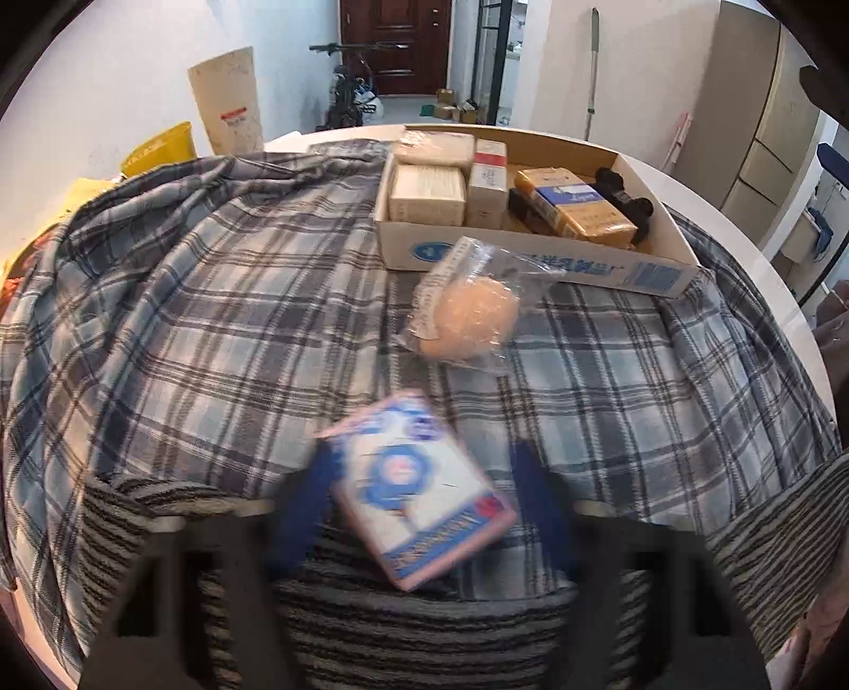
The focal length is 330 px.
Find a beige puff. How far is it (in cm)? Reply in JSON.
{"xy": [476, 315], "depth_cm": 14.0}
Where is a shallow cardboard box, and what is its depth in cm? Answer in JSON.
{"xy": [664, 264], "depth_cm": 17.6}
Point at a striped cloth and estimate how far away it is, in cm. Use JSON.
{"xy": [213, 310], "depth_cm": 18.9}
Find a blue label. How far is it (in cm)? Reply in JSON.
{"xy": [431, 252], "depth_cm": 19.3}
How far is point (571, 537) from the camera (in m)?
0.06
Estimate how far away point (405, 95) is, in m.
2.91
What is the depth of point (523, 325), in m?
0.19
